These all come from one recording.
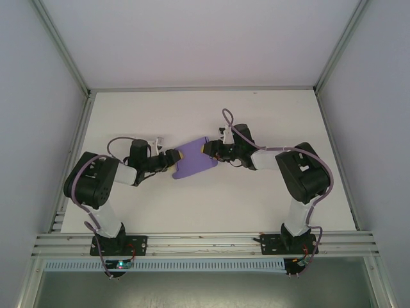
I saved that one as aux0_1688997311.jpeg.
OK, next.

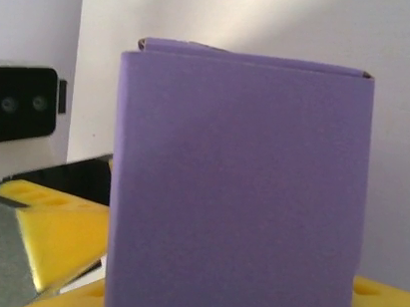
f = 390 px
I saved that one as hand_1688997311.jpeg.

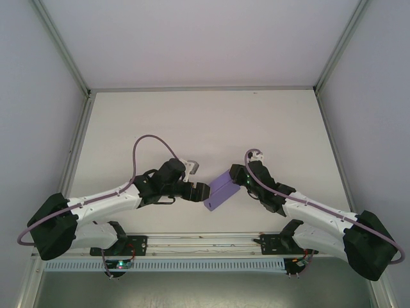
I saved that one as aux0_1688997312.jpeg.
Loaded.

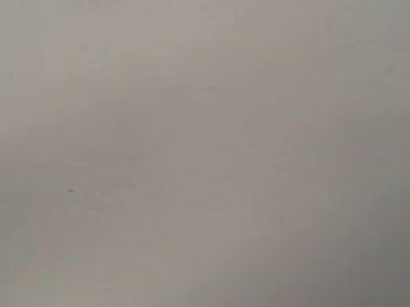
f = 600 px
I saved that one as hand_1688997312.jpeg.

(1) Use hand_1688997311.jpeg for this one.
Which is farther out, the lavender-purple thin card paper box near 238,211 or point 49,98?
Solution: point 49,98
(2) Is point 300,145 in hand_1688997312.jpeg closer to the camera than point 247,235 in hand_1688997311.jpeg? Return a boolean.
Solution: false
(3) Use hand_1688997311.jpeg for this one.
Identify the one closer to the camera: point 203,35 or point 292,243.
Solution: point 292,243
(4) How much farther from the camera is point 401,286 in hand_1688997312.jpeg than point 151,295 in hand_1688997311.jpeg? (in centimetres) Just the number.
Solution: 10.7
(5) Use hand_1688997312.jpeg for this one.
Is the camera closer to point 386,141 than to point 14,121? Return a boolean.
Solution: true
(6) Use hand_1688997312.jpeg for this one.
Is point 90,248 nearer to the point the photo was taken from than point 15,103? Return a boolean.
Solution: true
